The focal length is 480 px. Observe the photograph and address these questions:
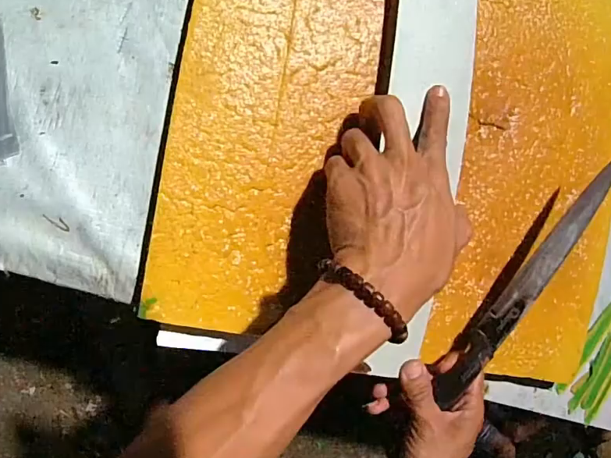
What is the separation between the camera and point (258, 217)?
34.4 centimetres

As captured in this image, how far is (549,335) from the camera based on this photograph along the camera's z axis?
1.369ft

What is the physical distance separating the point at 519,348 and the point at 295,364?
26.7 centimetres

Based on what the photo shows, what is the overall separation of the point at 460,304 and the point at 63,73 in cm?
37.0

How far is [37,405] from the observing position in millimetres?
914

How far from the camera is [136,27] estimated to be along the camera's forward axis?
0.334 meters

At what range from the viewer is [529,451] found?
123.8 centimetres

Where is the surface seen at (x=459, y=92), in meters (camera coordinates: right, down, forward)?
(0.120, -0.107, 0.348)

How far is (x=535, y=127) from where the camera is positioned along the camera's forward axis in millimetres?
401

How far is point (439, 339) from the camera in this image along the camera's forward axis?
39.2 cm

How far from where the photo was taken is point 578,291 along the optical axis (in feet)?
1.392

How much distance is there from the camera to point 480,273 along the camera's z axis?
0.395 meters

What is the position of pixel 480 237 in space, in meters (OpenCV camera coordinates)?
(0.151, 0.003, 0.394)

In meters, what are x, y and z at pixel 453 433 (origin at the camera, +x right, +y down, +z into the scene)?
(0.121, 0.153, 0.339)
